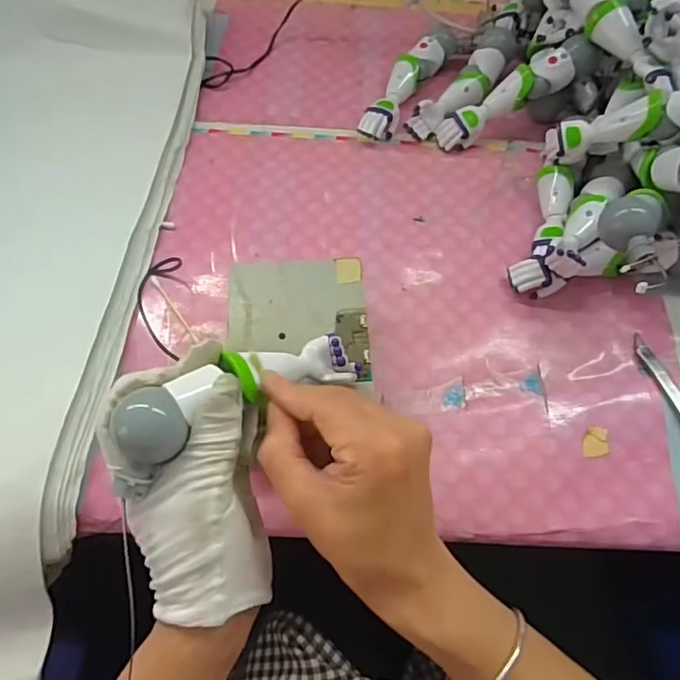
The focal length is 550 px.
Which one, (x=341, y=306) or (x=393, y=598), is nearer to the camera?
(x=393, y=598)

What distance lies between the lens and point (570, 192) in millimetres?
449

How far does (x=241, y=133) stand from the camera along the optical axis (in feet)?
1.695

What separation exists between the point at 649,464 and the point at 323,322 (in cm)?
24.0

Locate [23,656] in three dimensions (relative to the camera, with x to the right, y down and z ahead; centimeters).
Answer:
(-20.7, 20.7, 36.2)

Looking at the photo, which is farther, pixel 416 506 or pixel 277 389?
pixel 277 389

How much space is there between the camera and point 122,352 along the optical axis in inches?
16.00

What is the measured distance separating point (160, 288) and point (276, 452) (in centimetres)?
22.1

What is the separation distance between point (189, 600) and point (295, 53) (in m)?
0.517

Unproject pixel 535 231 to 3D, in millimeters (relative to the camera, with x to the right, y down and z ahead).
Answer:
(161, -89, 455)

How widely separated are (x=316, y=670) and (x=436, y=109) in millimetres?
477

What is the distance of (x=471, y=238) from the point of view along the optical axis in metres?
0.456

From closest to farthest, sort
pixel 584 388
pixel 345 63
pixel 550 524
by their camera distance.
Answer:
1. pixel 550 524
2. pixel 584 388
3. pixel 345 63

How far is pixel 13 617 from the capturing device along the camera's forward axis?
1.177ft

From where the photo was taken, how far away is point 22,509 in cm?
34.7

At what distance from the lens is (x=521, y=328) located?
422mm

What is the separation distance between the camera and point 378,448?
0.798ft

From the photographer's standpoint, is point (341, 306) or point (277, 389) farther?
point (341, 306)

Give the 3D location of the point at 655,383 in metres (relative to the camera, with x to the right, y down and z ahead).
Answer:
(0.224, 0.031, 0.393)

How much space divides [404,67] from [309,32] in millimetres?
132

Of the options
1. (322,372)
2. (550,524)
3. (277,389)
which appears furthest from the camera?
(550,524)

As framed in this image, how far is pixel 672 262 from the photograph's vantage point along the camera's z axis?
1.376ft

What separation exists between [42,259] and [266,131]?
11.48 inches
